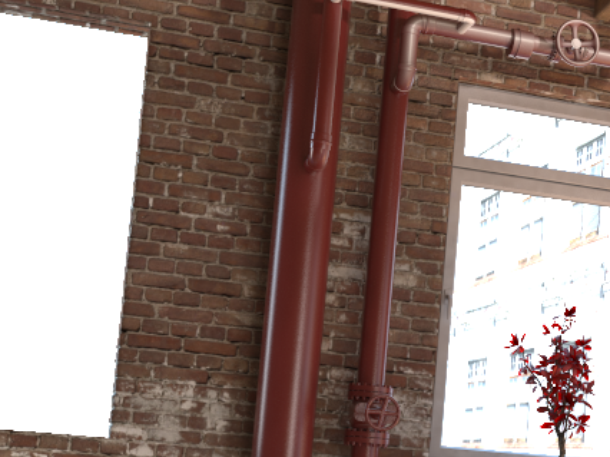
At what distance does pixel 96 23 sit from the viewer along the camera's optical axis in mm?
5860

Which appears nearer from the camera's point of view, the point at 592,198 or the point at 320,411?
the point at 320,411

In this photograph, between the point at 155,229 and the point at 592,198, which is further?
the point at 592,198

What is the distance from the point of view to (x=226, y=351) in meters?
5.58

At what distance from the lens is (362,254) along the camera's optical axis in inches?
227

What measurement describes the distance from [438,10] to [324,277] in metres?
1.21

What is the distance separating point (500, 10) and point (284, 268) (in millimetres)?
1716

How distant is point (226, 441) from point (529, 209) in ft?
6.00

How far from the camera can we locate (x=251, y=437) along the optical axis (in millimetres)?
5533

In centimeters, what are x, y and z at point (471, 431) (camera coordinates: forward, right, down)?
(582, 78, 95)

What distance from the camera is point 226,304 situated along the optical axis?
561 cm

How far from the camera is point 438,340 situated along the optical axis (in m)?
5.85

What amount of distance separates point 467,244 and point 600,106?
0.99 meters

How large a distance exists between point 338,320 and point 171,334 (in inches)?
29.2

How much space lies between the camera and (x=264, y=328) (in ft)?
17.8

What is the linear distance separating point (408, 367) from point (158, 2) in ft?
6.38

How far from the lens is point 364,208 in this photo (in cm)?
580

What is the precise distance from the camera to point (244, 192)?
18.7 ft

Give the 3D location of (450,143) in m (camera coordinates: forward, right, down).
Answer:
(5.94, 0.68, -0.39)

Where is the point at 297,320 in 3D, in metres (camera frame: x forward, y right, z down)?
(5.34, -0.03, 0.39)
